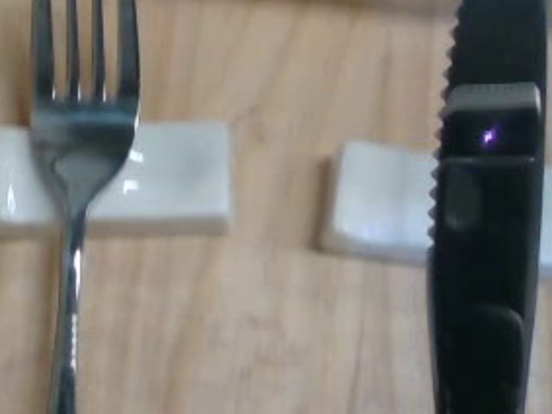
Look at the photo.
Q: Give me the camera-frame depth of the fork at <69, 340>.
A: The picture puts the fork at <69, 340> at a depth of 34.3 cm.
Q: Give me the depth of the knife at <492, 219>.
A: The picture puts the knife at <492, 219> at a depth of 16.7 cm.
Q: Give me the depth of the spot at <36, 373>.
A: The picture puts the spot at <36, 373> at a depth of 35.3 cm.
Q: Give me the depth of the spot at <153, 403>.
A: The picture puts the spot at <153, 403> at a depth of 35.1 cm.
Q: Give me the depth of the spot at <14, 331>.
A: The picture puts the spot at <14, 331> at a depth of 35.8 cm.
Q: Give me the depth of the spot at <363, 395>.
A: The picture puts the spot at <363, 395> at a depth of 35.6 cm.
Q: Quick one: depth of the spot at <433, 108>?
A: The spot at <433, 108> is at a depth of 39.0 cm.
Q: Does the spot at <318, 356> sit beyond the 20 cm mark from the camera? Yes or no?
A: yes
